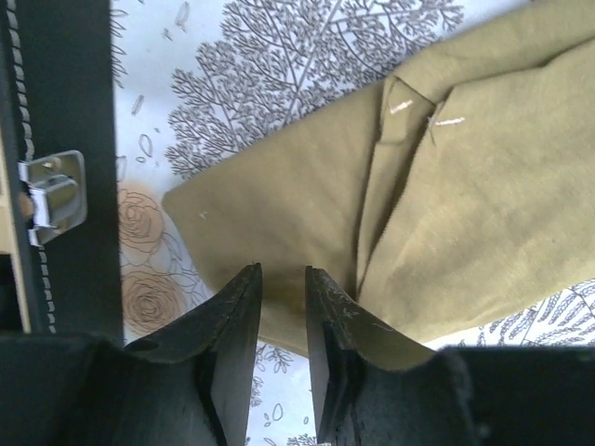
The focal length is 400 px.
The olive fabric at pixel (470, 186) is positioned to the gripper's right.
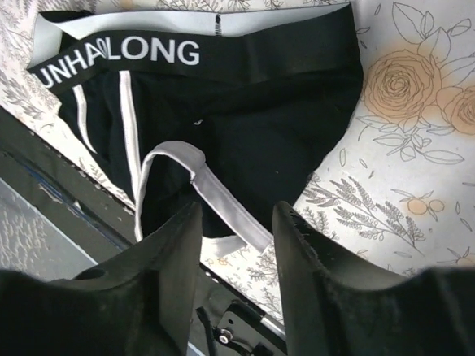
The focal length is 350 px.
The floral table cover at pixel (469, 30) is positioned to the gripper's right.
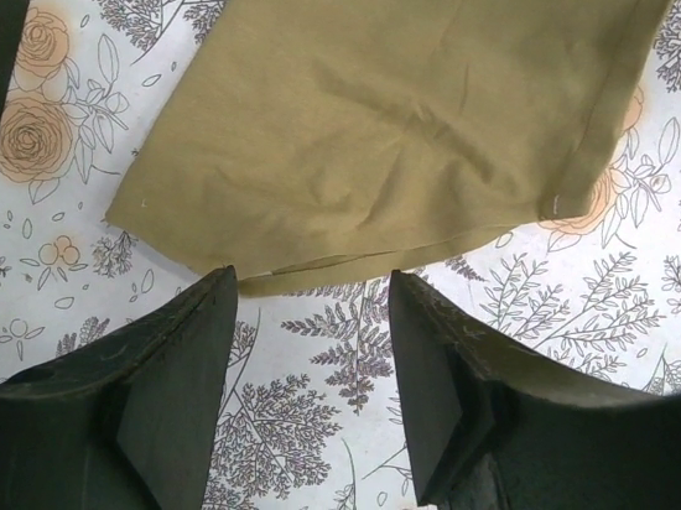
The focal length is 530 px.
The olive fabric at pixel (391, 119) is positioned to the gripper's right.
